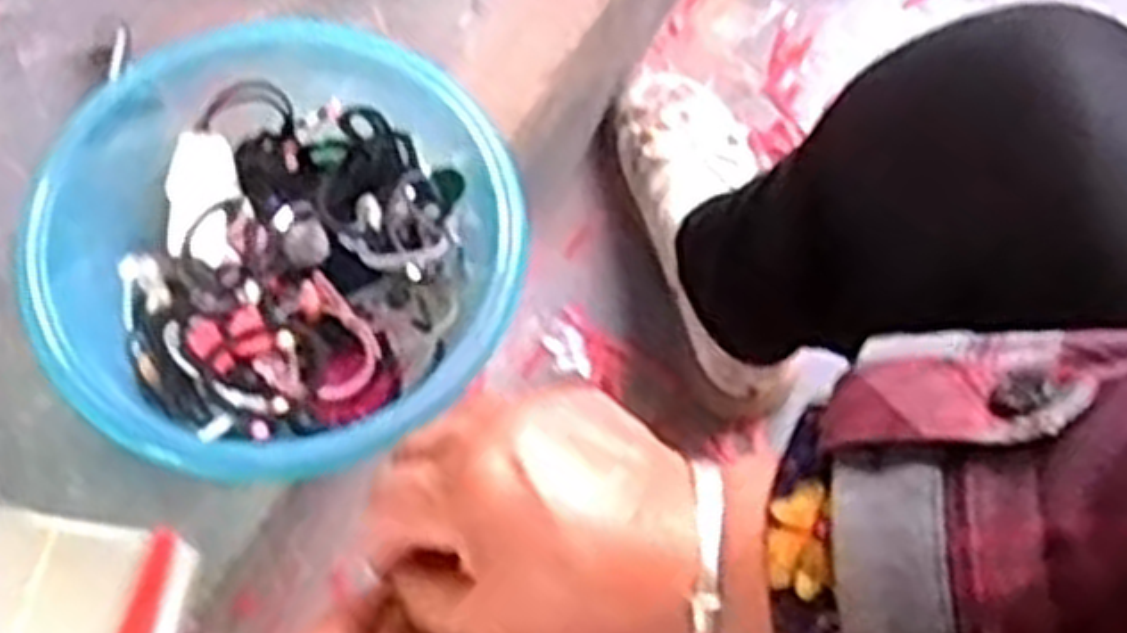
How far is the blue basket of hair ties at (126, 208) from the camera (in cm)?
66.8
